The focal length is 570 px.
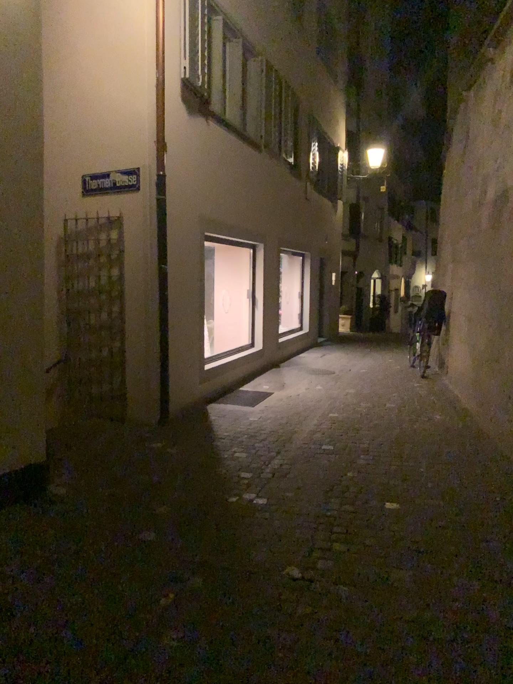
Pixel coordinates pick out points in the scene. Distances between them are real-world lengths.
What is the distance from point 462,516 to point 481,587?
83 cm

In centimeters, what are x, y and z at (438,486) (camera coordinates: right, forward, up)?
(130, 407, -108)

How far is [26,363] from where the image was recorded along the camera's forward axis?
12.6 feet

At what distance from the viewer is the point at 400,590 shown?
2811 millimetres

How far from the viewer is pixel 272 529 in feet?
11.6

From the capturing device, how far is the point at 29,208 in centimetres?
371

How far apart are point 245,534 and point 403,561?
0.94 m

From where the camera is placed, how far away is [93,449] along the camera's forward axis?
15.3ft

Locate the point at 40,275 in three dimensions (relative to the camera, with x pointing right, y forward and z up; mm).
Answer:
(-1502, 3975, 413)

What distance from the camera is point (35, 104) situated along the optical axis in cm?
369

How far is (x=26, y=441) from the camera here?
153 inches

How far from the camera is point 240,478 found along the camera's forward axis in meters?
4.35

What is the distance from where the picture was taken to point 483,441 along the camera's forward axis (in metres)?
4.99

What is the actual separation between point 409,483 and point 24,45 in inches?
154

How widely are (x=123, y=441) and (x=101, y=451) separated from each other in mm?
281

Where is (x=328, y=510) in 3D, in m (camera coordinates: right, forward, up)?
(0.48, 3.76, -1.16)
